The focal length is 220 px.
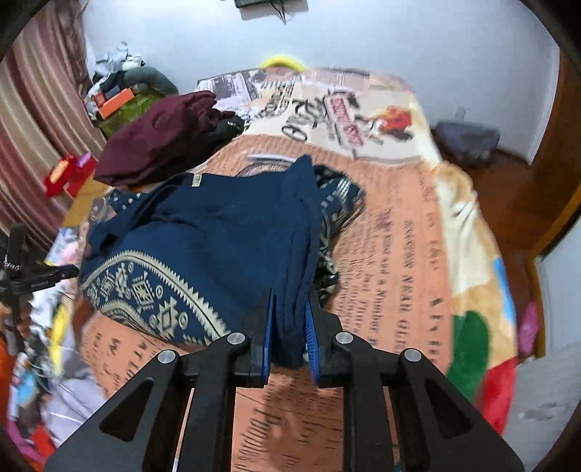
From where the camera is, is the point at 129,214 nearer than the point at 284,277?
No

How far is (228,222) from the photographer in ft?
0.725

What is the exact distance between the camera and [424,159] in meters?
0.349

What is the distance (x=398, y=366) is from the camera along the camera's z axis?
63mm

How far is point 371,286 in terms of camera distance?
181 mm

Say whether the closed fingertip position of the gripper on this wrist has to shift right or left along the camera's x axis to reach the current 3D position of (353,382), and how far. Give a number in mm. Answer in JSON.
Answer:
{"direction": "right", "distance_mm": 20}

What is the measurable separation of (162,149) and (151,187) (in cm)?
10.8

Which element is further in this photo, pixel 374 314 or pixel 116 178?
pixel 116 178

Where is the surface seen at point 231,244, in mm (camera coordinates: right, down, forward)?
(-46, 4, 193)

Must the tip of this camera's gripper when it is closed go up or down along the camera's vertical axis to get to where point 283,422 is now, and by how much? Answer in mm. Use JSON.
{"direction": "down", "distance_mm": 100}

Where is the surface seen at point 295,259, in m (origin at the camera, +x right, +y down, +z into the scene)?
(0.007, 0.011, 0.129)

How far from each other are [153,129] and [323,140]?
32.7 cm

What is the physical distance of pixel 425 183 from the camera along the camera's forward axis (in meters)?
0.263

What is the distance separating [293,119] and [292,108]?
0.474 ft

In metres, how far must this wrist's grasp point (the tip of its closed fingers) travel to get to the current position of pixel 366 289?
0.087

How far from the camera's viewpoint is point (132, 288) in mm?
191

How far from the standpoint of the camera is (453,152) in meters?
0.968

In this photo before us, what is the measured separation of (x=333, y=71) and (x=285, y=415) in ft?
2.654

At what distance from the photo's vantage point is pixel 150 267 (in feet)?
0.605

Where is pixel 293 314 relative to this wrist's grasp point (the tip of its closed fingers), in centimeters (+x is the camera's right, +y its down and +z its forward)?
(0.4, 0.0, -2.2)

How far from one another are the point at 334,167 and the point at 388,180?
0.094 meters

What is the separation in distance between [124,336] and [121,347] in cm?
1.5

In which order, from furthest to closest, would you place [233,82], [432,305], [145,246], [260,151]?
1. [233,82]
2. [260,151]
3. [145,246]
4. [432,305]

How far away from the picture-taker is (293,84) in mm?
550

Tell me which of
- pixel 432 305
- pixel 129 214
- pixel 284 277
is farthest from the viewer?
pixel 129 214

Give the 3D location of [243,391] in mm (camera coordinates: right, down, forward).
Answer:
(-32, 122, 149)
